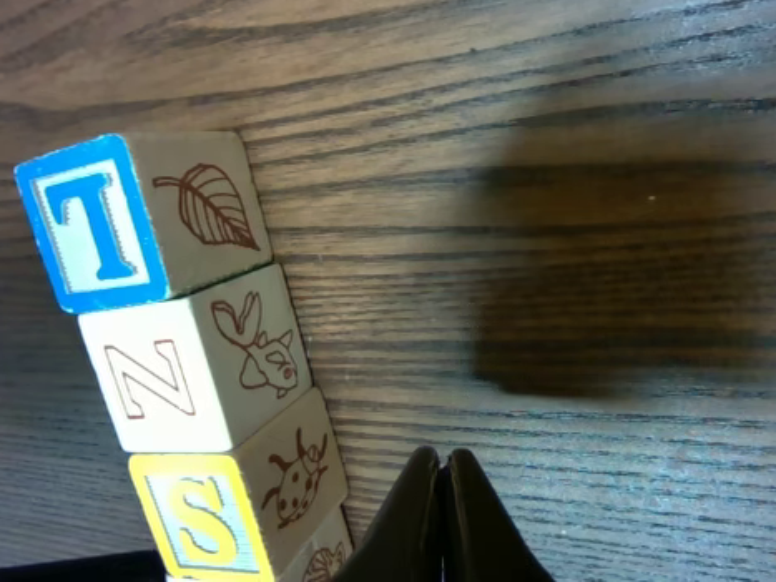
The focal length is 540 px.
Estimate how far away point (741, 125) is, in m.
0.086
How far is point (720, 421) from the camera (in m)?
0.099
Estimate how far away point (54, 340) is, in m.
0.156
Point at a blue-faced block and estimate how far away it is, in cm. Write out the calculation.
Pixel: (140, 198)
Edges: (121, 135), (169, 296)
Apparent size = √((169 - 121)² + (296 - 135)²) = 168 px
Real size ≈ 2.8 cm
Depth = focal length × real size / apparent size = 540 × 2.8 / 168 = 9.0 cm
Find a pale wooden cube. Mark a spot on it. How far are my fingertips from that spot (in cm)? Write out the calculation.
Where the fingertips would meet: pixel (439, 478), depth ≈ 9.5 cm
Pale wooden cube: pixel (200, 363), depth ≈ 9.8 cm
Ahead = object depth - fingertip depth = 9.8 - 9.5 = 0.3 cm
Right of the fingertips ≈ -4.4 cm
Down from the fingertips ≈ -2.0 cm
Straight-line distance = √(ahead² + right² + down²) = √(0.3² + (-4.4)² + (-2.0)²) = 4.8 cm
